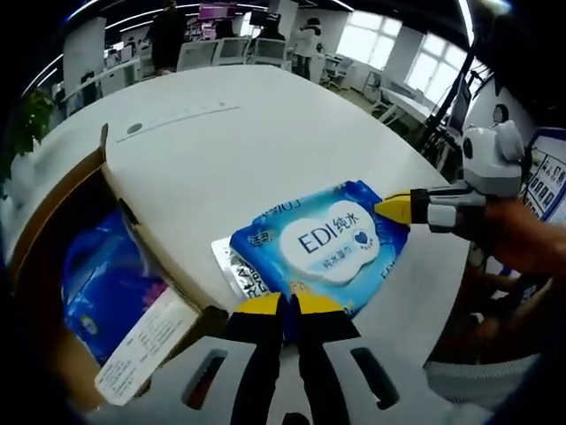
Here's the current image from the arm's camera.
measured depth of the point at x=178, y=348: 68 mm.
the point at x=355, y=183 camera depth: 220 mm.
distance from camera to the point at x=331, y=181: 270 mm.
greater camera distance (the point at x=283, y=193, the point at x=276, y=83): The point at x=276, y=83.
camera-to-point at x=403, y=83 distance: 3043 mm.
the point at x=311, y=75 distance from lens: 2984 mm.
